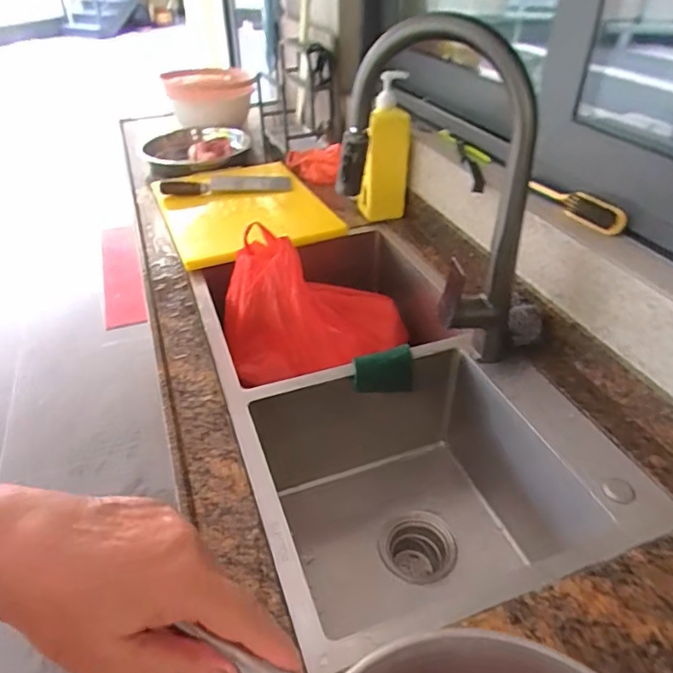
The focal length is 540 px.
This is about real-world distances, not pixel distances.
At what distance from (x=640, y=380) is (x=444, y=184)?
65.0 cm

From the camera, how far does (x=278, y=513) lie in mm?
587

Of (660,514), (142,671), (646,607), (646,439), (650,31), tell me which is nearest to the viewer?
(142,671)

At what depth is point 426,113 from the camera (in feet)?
5.680

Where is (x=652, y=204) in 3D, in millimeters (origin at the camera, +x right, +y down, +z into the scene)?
(452, -189, 770)

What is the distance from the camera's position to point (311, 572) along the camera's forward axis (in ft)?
2.465

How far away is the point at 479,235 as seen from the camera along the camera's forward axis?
1153mm

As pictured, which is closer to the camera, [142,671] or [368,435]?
[142,671]

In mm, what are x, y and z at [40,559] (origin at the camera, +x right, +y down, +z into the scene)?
(-141, 106, 255)

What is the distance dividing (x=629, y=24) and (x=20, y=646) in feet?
5.388

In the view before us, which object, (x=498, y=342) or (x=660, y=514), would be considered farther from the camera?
(x=498, y=342)

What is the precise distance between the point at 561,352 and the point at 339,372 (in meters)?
0.358

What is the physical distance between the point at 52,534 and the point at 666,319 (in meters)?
0.663

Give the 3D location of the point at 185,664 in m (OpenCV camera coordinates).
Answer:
(-0.076, 0.165, 0.271)

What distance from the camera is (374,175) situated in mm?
1482

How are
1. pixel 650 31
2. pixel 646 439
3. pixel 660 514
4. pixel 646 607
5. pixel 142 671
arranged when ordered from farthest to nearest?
pixel 650 31 > pixel 646 439 > pixel 660 514 > pixel 646 607 > pixel 142 671

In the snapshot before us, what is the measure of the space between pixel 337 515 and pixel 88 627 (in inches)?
25.07

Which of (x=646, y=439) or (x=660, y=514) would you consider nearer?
(x=660, y=514)

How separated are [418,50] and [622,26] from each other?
3.998ft

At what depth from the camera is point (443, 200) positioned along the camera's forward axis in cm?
118.8

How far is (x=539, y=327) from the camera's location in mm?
838

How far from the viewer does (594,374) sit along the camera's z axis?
2.544ft

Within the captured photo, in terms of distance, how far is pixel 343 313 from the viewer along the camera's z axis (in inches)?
42.08
